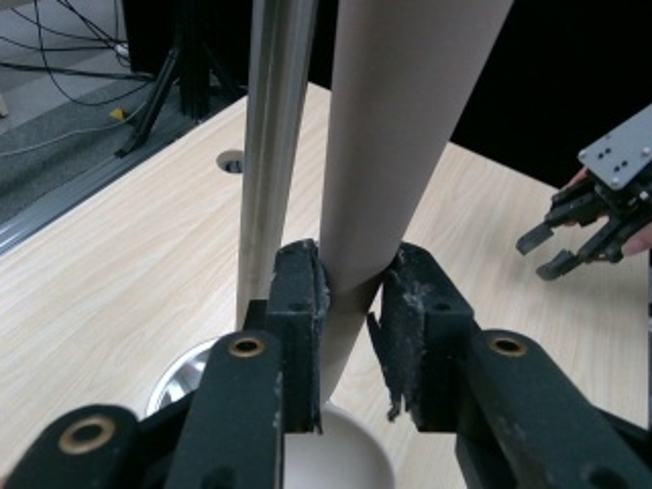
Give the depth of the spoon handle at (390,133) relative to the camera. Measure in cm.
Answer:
It's about 6.5 cm away.
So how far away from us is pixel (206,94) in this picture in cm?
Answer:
Somewhere near 140.2 cm.
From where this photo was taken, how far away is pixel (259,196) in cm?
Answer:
It's about 15.3 cm away.
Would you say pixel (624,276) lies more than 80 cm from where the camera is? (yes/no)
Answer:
No.
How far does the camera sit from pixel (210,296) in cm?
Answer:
It's 41.0 cm away.
